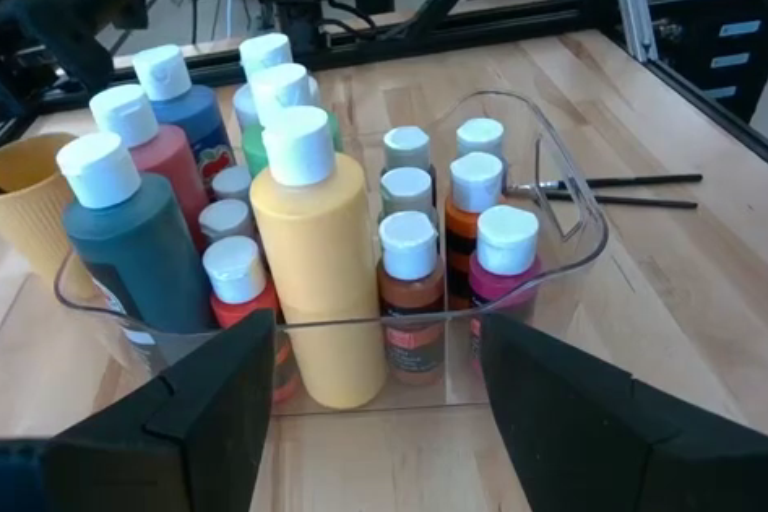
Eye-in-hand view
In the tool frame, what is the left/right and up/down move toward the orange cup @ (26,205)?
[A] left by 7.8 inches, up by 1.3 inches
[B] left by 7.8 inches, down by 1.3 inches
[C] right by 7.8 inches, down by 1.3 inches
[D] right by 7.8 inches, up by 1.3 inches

[B] left by 7.8 inches, down by 1.3 inches

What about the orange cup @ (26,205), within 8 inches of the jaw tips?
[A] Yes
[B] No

[B] No

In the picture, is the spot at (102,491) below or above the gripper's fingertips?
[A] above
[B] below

[B] below

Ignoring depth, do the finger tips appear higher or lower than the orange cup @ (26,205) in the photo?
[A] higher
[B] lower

[B] lower

